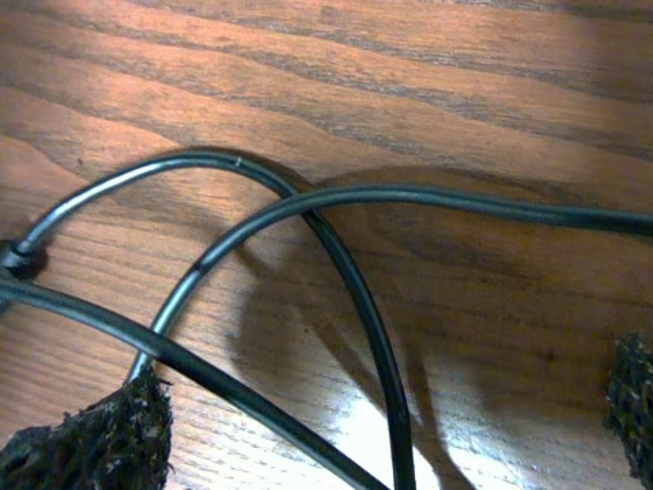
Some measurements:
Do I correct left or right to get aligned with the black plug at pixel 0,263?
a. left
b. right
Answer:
a
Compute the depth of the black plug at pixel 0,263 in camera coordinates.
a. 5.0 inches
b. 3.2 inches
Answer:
a
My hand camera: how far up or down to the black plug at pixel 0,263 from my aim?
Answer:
Up by 0.5 inches
